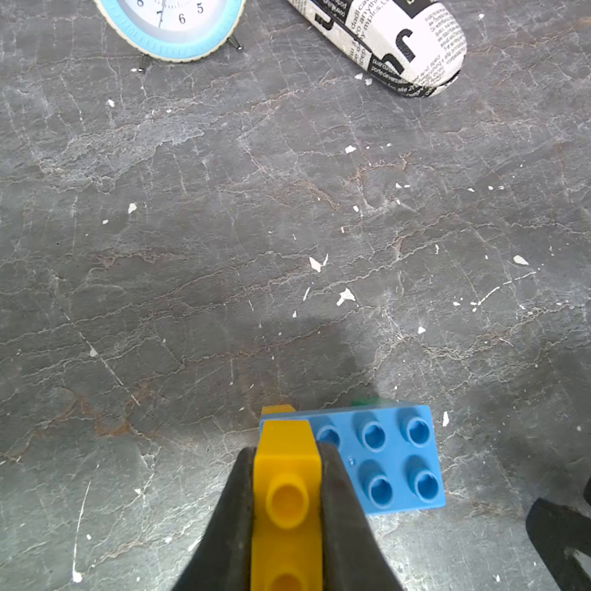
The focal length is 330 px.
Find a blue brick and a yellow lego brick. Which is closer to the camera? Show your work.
Blue brick: pixel (385, 440), depth ≈ 11.5 cm
Yellow lego brick: pixel (286, 469), depth ≈ 7.2 cm
Depths: 7.2 < 11.5
Closer to the camera: yellow lego brick
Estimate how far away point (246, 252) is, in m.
0.19
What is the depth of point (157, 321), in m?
0.18
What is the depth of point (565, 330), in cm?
19.3
